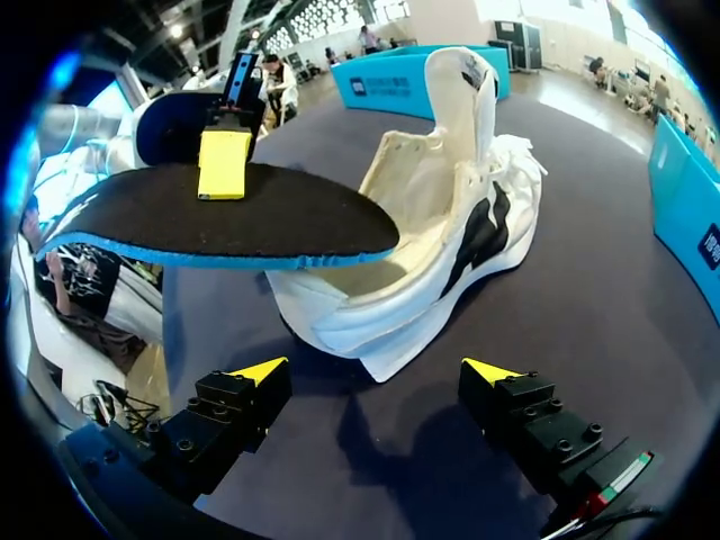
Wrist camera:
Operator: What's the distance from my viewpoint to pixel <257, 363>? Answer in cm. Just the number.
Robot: 20.8
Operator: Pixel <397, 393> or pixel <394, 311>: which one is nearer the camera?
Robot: pixel <394, 311>
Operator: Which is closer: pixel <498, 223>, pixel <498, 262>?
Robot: pixel <498, 223>
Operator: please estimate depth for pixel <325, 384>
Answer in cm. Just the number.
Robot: 18.2
